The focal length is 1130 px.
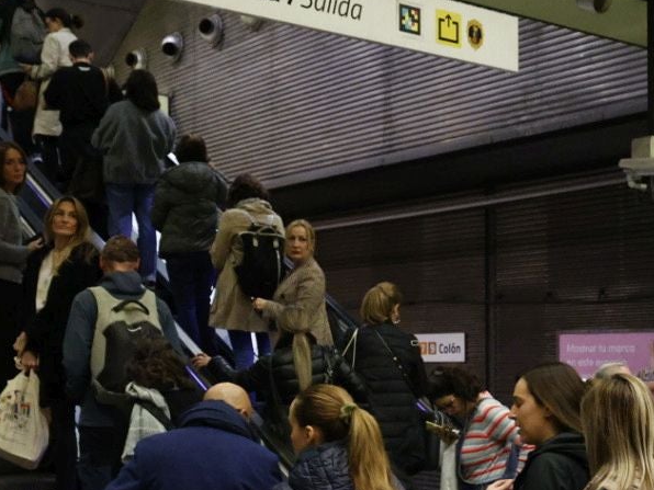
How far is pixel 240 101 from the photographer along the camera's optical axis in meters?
13.1

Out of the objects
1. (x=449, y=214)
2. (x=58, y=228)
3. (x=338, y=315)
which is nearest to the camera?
(x=58, y=228)

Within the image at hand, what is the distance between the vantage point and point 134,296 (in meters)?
4.96

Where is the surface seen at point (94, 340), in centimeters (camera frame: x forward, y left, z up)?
(484, 97, -41)

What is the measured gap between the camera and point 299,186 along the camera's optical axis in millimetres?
12021

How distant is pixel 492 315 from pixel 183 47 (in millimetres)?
5888

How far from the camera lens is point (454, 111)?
33.9 ft

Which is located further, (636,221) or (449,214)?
(449,214)

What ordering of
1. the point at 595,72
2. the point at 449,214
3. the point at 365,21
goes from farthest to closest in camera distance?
the point at 449,214, the point at 595,72, the point at 365,21

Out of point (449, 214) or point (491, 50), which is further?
point (449, 214)

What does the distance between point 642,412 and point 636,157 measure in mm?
4187

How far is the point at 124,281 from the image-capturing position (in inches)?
196

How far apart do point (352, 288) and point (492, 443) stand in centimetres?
711

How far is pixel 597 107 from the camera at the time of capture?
352 inches

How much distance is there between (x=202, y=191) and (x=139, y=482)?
3229mm

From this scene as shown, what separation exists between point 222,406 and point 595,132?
603cm

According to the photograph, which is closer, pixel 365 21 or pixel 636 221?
pixel 365 21

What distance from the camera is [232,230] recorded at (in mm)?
5949

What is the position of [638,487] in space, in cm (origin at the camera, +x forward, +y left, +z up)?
(269, -77, -60)

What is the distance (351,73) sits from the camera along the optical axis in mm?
11493

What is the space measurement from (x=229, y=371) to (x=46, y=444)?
1.32 meters

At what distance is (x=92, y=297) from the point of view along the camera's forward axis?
4881 mm

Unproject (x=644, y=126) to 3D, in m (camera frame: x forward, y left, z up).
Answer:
(8.29, -2.37, 0.88)
